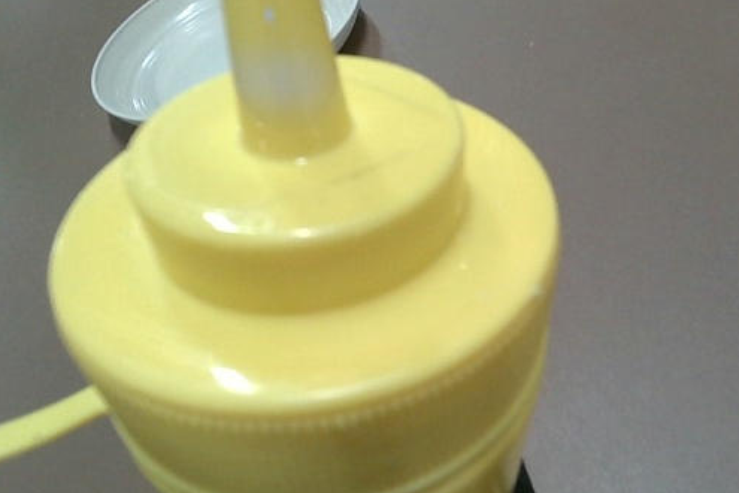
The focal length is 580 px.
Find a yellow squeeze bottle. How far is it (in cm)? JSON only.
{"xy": [300, 283], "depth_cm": 6.8}
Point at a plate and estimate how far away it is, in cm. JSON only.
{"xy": [170, 47], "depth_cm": 43.3}
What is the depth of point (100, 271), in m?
0.07
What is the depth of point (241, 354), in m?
0.07
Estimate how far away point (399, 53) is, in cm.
36.6
